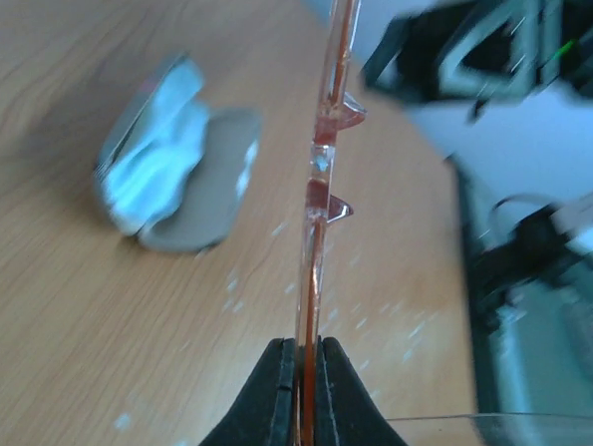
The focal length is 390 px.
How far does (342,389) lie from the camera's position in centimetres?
6.8

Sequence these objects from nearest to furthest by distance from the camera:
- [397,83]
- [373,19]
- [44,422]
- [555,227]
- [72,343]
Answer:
1. [44,422]
2. [72,343]
3. [397,83]
4. [555,227]
5. [373,19]

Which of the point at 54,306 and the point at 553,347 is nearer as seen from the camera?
the point at 54,306

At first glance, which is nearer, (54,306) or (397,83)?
(54,306)

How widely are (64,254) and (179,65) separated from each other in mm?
166

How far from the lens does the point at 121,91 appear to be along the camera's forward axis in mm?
311

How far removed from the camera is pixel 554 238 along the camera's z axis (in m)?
0.520

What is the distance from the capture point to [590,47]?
0.264 meters

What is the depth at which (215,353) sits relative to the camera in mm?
263

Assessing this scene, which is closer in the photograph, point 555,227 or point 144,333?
point 144,333

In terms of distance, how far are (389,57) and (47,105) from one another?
0.764 feet

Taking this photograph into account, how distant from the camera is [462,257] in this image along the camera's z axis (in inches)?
24.98

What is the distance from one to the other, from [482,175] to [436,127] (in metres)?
0.165

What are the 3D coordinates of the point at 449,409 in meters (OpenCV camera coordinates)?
(0.165, 0.200, 0.416)

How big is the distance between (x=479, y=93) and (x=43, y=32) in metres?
0.309

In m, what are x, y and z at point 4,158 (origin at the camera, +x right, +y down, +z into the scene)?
(-0.172, -0.038, 0.228)

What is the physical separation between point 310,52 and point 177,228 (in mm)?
445

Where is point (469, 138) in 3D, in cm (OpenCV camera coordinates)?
(36.8, -18.0, 82.3)

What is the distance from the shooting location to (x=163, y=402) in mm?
226

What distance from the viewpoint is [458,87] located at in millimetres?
218

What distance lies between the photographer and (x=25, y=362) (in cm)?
19.1

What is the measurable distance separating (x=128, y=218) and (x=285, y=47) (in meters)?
0.400

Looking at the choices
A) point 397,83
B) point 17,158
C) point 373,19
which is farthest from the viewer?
point 373,19
